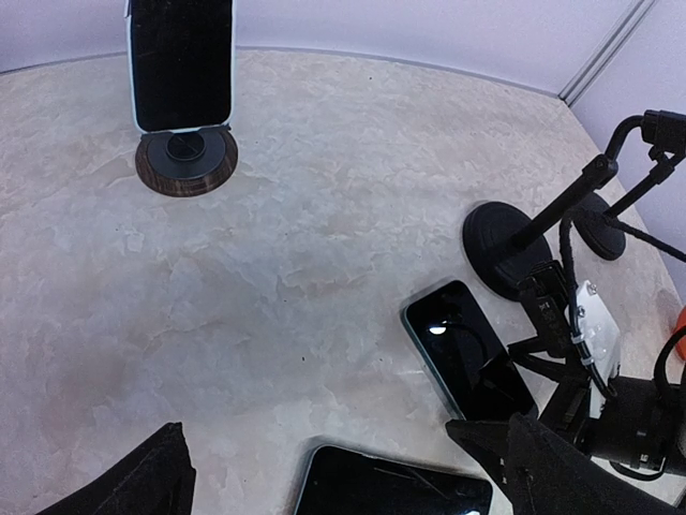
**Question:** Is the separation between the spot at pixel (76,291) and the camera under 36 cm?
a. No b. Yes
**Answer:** b. Yes

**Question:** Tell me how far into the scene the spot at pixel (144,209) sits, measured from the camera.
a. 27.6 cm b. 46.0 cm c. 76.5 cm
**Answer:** a. 27.6 cm

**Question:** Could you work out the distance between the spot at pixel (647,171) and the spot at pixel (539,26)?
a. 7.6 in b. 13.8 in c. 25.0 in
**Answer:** b. 13.8 in

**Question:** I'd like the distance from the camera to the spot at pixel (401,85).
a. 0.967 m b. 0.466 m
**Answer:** b. 0.466 m

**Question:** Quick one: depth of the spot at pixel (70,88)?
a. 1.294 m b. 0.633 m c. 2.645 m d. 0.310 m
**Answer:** d. 0.310 m

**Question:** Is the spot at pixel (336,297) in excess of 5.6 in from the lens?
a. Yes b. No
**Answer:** a. Yes

